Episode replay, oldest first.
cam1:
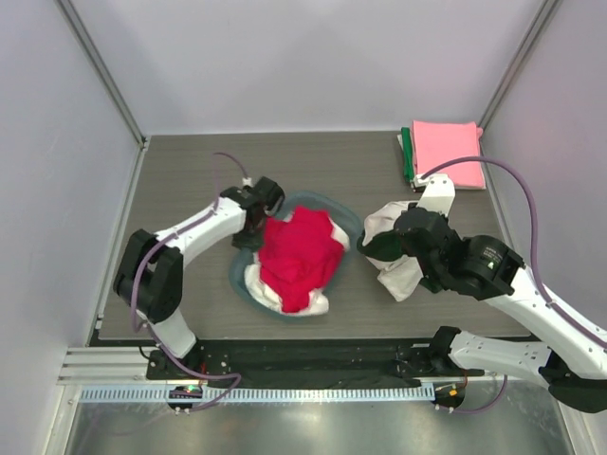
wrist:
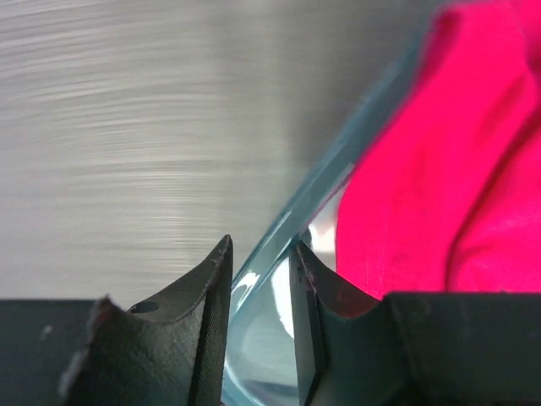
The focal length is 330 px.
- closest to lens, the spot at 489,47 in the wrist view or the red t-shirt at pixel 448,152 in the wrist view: spot at 489,47 in the wrist view
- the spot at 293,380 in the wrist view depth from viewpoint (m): 0.308
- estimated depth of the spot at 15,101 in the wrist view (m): 0.211
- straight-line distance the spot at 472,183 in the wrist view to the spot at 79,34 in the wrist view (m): 0.226
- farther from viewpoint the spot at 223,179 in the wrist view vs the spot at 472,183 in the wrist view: spot at 223,179 in the wrist view
